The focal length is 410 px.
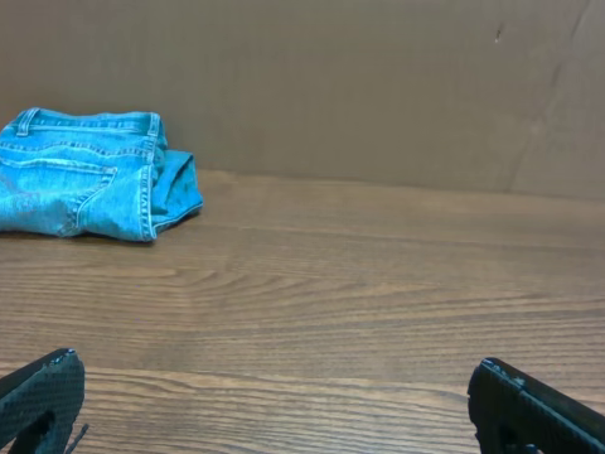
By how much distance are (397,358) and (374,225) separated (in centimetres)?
21.7

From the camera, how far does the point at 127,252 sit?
1.328 ft

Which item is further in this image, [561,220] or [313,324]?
[561,220]

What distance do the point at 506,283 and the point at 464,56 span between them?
0.300 metres

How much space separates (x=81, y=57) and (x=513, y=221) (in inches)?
24.28

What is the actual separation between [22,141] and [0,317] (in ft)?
0.861

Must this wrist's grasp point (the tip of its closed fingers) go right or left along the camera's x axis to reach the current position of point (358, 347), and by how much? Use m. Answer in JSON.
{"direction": "right", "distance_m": 0.051}

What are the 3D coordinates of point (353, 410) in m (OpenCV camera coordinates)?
(0.035, 0.125, 0.281)

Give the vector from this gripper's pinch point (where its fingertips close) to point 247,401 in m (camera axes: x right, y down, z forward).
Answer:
(-0.031, 0.085, 0.181)

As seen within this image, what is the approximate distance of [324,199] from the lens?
561 millimetres

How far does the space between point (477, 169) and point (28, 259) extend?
594 millimetres

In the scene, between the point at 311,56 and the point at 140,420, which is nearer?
the point at 140,420

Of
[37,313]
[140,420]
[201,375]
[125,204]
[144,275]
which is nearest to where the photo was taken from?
[140,420]

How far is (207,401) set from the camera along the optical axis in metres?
0.272

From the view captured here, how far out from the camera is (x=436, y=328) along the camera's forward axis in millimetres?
364

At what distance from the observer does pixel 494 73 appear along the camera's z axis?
1.829ft

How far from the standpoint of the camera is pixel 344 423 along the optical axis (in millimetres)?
272

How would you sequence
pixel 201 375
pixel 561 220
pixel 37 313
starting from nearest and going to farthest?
pixel 201 375 < pixel 37 313 < pixel 561 220

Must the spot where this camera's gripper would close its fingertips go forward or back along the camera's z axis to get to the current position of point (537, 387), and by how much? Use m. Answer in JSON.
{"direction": "back", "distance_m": 0.017}

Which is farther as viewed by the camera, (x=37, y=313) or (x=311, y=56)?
(x=311, y=56)

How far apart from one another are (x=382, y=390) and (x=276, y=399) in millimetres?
78

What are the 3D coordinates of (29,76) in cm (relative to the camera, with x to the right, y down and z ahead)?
(-37.0, -20.4, 53.0)

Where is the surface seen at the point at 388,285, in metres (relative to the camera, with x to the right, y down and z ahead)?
(0.085, 0.058, 0.410)

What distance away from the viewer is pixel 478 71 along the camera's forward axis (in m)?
0.554

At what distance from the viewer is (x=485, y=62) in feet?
1.801

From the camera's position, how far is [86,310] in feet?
1.079

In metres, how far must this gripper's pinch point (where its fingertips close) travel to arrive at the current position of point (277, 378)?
0.215
